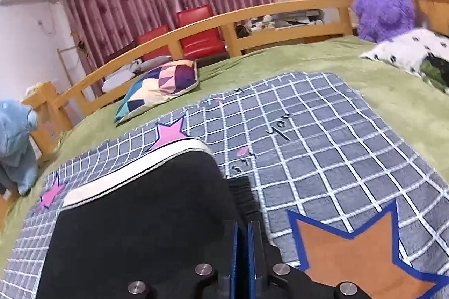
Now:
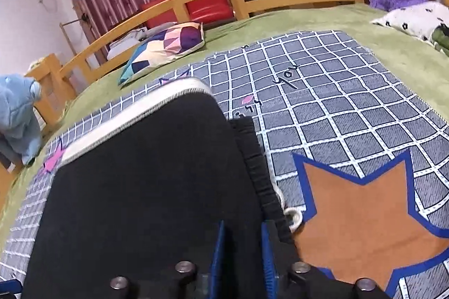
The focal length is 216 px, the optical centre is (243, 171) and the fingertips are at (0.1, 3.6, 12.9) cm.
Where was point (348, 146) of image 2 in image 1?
[338, 201]
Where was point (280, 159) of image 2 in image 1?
[276, 216]
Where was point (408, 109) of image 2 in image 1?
[396, 157]
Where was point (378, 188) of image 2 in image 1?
[365, 241]
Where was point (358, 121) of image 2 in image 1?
[348, 174]
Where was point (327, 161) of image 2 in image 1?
[319, 217]
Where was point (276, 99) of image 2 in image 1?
[270, 151]
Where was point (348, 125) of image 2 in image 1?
[338, 178]
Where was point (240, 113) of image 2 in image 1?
[236, 166]
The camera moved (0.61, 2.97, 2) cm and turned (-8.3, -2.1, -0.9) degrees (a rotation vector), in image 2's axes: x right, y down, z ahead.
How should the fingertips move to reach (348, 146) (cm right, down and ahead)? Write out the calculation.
Match in image 1: (338, 201)
Lens distortion: too large to triangulate
Estimated depth ~ 20.9 cm
Right of the camera ~ 11.2 cm
Down from the camera ~ -2.6 cm
Offset = (right, down, depth) - fingertips = (11.2, -2.6, 20.9) - (0.1, 3.6, 12.9) = (11.1, -6.2, 8.0) cm
Between the fingers? no
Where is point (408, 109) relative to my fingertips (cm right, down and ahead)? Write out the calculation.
Match in image 1: (396, 157)
Lens distortion: too large to triangulate
Estimated depth ~ 21.3 cm
Right of the camera ~ 21.8 cm
Down from the camera ~ -8.2 cm
Offset = (right, down, depth) - fingertips = (21.8, -8.2, 21.3) - (0.1, 3.6, 12.9) = (21.7, -11.8, 8.4) cm
Between the fingers? no
